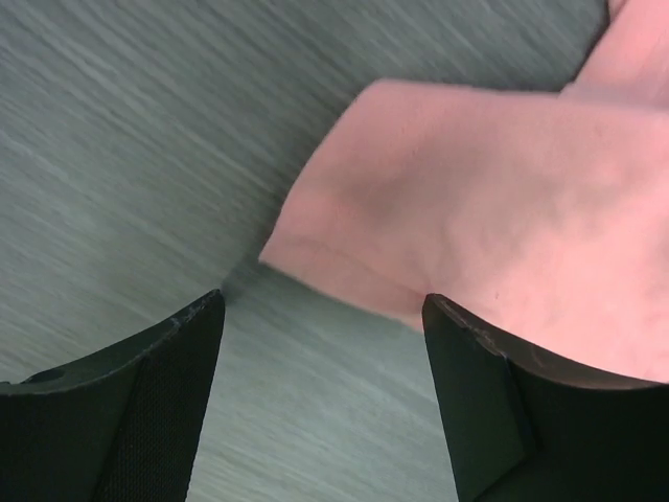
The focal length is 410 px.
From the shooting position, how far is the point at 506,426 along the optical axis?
0.08 metres

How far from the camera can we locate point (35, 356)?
151 millimetres

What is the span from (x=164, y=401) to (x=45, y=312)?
3.34 inches

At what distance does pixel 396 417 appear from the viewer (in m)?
0.17

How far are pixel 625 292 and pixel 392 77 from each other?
12.7 cm

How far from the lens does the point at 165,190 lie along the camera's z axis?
13.8 centimetres

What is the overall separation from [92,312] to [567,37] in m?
0.19

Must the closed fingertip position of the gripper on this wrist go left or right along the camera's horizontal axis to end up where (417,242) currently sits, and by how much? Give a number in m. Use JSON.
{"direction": "right", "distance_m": 0.033}

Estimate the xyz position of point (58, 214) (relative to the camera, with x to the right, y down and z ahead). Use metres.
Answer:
(-0.093, -0.013, 0.137)

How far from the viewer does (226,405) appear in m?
0.17

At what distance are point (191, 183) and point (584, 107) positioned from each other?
0.14 metres

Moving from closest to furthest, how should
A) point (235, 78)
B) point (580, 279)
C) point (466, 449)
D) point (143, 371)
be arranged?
point (143, 371) → point (466, 449) → point (235, 78) → point (580, 279)

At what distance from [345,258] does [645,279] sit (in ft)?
0.40

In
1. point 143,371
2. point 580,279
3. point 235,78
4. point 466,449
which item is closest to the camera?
point 143,371

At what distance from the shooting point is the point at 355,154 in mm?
139

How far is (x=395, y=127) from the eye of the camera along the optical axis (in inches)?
5.39

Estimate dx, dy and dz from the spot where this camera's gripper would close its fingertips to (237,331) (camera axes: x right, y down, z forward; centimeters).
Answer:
(-3.4, 1.1, 0.6)

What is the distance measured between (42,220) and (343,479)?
0.16m

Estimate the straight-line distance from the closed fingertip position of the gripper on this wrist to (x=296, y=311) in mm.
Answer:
13

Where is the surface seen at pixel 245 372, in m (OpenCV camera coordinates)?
(-0.036, 0.047, 0.161)

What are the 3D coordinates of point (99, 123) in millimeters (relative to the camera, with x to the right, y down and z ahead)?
(-75, -41, 129)

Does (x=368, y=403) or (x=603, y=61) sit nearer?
(x=603, y=61)

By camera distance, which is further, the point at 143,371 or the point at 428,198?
the point at 428,198

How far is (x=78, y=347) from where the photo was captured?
0.499 feet

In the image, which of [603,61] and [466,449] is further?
[603,61]

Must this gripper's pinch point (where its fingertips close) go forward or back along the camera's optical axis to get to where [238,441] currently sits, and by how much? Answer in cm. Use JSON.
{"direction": "forward", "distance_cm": 2.2}

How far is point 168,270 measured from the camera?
14.6 cm
